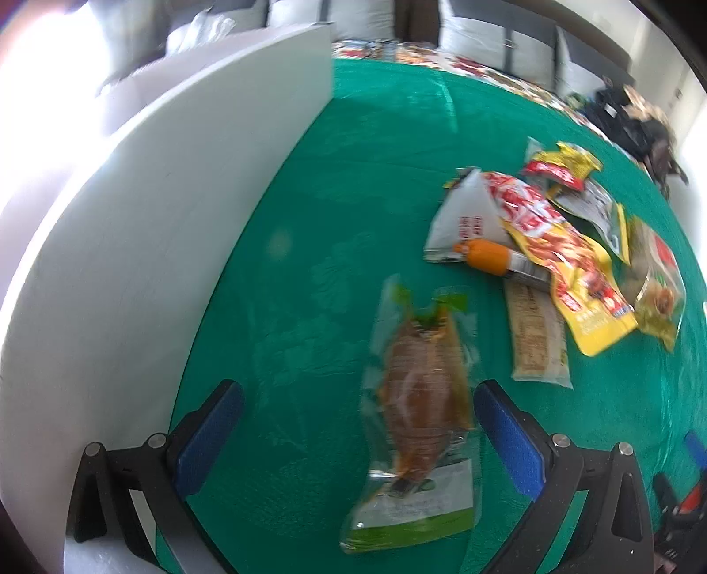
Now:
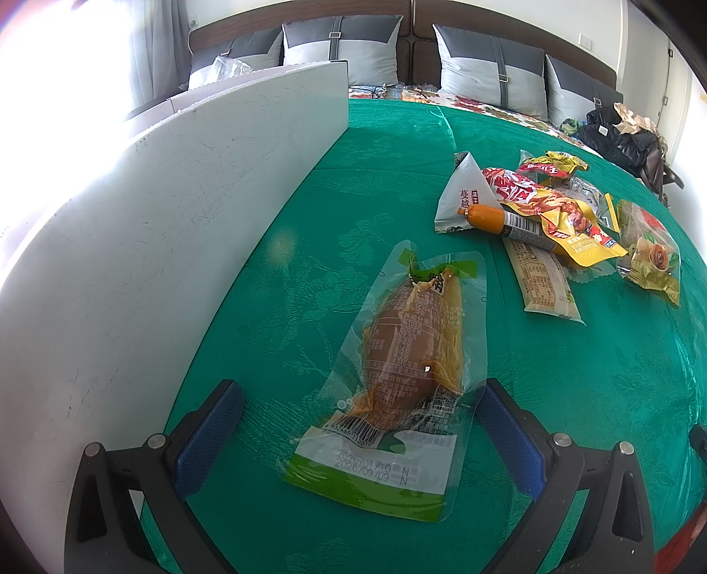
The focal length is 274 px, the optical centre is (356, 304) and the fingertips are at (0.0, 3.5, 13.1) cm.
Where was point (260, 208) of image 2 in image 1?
[226, 223]
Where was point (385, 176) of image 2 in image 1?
[371, 173]
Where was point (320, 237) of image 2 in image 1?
[290, 269]
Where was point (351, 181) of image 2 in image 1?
[331, 180]
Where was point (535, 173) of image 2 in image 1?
[545, 177]
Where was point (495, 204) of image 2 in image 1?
[499, 235]
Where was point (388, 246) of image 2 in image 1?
[371, 282]
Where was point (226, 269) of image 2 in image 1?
[193, 306]
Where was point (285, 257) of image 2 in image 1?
[250, 296]
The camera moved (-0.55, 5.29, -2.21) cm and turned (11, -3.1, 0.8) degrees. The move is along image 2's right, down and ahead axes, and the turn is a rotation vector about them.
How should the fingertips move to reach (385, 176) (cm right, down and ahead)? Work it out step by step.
Same point in image 1: (371, 173)
Lens distortion: small
Without the rotation = (371, 173) rotated by (-11, 3.1, -0.8) degrees = (383, 232)
Parallax in y = 232 - 176 = 56 px
Pixels from centre = 232 - 304 = -72 px
Depth = (focal length * move down - pixels from centre * move ahead) / parallax = (274 * 5.29 - (-72) * (-2.21)) / 56 = (1449.46 - 159.12) / 56 = 1290.34 / 56 = 23.0 cm
Right of the camera ~ 2.6 cm
Down from the camera ~ -11.7 cm
From the fingertips = (right, down, depth) - fingertips = (2.6, -11.7, 23.0) - (0.0, 3.5, 13.1) = (2.6, -15.2, 9.9) cm
Would the fingertips close on that exact spot? no
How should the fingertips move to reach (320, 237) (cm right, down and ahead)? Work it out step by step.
Same point in image 1: (290, 269)
Lens distortion: small
Without the rotation = (290, 269) rotated by (-11, 3.1, -0.8) degrees = (306, 323)
Parallax in y = 323 - 237 = 86 px
Pixels from centre = 323 - 304 = 19 px
Depth = (focal length * move down - pixels from centre * move ahead) / parallax = (274 * 5.29 - 19 * (-2.21)) / 86 = (1449.46 - (-41.99)) / 86 = 1491.45 / 86 = 17.3 cm
Right of the camera = (x - centre x) * depth / focal length = (320 - 356) * 17.3 / 274 = -2.3 cm
Down from the camera = (y - centre y) * depth / focal length = (237 - 304) * 17.3 / 274 = -4.2 cm
From the fingertips = (right, down, depth) - fingertips = (-2.3, -4.2, 17.3) - (0.0, 3.5, 13.1) = (-2.3, -7.7, 4.2) cm
Would the fingertips close on that exact spot? no
